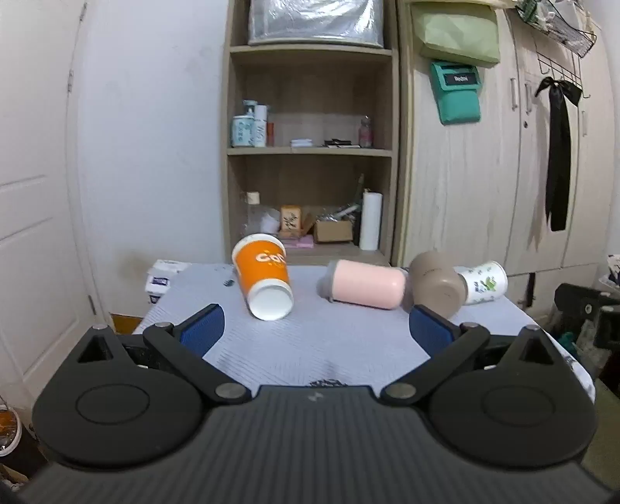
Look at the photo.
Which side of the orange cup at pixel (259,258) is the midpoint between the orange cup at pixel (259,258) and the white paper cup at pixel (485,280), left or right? right
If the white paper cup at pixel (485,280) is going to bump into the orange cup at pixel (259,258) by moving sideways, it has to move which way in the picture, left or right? left
